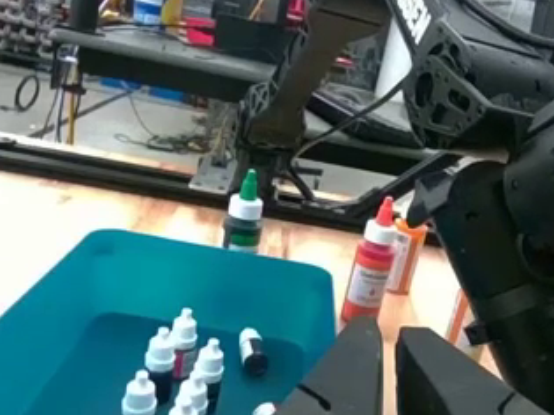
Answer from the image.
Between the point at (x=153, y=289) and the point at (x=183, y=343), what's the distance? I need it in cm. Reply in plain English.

Best guess: 11 centimetres.

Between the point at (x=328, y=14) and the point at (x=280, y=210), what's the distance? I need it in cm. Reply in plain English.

Best guess: 50 centimetres.

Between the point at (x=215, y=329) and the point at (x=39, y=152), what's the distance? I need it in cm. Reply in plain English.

Best guess: 63 centimetres.

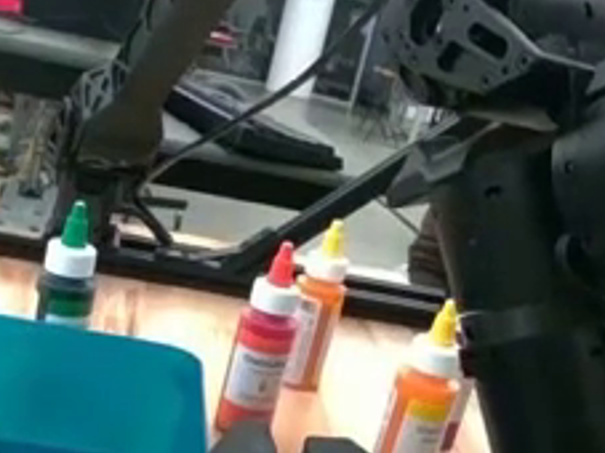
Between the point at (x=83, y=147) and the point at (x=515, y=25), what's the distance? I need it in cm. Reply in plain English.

Best guess: 51 centimetres.

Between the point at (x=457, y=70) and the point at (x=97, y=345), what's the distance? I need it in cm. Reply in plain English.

Best guess: 34 centimetres.

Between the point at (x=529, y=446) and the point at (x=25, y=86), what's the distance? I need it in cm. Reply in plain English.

Best guess: 169 centimetres.

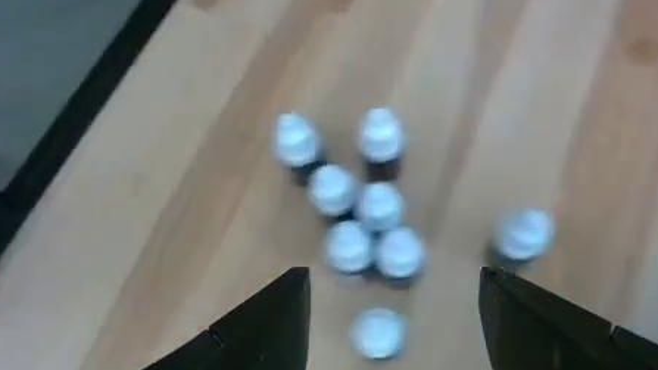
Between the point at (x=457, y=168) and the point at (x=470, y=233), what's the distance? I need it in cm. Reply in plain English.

Best guess: 3 centimetres.

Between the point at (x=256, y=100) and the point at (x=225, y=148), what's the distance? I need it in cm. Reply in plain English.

Best guess: 3 centimetres.

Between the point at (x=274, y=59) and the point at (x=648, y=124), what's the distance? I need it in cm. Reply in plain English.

Best guess: 19 centimetres.

